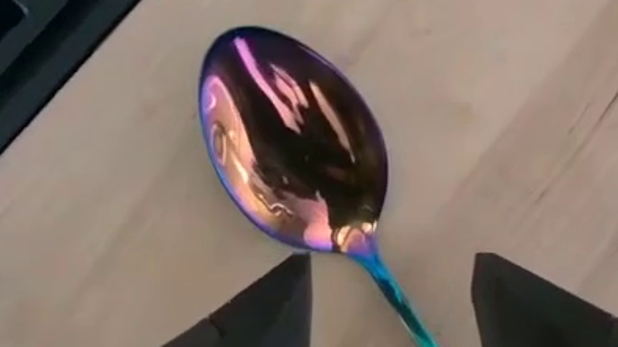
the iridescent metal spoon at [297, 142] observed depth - 12.5 cm
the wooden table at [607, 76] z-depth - 14.8 cm
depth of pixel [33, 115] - 14.8 cm
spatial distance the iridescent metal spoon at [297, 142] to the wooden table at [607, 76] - 9.9 cm
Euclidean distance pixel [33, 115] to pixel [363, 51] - 9.4 cm
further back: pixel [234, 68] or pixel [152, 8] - pixel [152, 8]
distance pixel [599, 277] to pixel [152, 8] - 15.3 cm
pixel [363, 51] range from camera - 14.8 cm
